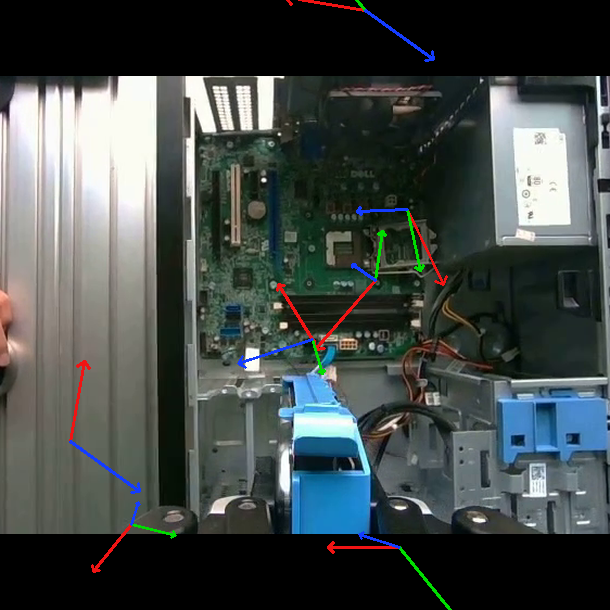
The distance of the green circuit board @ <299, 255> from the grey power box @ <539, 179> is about 0.232 meters.
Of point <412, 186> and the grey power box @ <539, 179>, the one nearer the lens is the grey power box @ <539, 179>.
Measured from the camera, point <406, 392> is 0.480 meters away.
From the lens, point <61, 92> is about 0.477 meters away.
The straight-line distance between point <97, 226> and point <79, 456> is 0.255 meters.
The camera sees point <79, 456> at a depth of 0.454 meters.
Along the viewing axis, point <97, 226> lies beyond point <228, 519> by 0.367 meters.
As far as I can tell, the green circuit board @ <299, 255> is 0.467 meters from the camera.
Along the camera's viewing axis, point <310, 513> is 0.111 meters out.
